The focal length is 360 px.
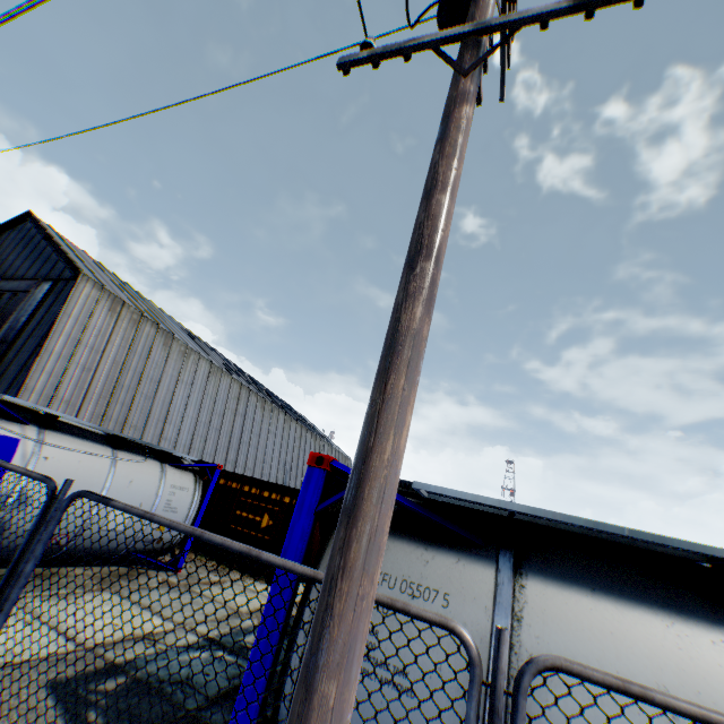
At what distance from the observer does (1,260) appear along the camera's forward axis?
2594cm

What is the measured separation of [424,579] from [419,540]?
0.33 metres

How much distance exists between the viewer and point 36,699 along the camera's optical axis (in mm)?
3861

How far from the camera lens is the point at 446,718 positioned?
2404mm

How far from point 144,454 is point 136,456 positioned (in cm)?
31

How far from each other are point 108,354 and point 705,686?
26455 millimetres

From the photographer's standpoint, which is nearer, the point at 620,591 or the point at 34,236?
the point at 620,591

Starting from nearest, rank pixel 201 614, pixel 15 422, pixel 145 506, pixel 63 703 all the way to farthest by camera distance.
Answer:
pixel 63 703, pixel 15 422, pixel 201 614, pixel 145 506

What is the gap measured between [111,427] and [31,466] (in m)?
17.3

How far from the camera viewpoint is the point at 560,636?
250cm

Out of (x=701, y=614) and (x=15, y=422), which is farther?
(x=15, y=422)

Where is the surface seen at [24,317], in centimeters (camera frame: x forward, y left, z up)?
(2127, 1984, 262)

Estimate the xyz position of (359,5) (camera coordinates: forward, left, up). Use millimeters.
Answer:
(2930, 23, 2888)

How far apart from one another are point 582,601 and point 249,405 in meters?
34.9

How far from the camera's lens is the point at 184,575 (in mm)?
10086

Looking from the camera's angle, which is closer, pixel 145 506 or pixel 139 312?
pixel 145 506

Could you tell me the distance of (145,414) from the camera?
2392 cm

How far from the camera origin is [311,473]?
345 centimetres

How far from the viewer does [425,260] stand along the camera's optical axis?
6.35 feet

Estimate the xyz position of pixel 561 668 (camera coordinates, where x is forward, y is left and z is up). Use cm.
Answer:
(179, -99, -151)

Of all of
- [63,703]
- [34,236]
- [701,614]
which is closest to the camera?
[701,614]

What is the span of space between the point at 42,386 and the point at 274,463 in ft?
75.6

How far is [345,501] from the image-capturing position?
59.2 inches
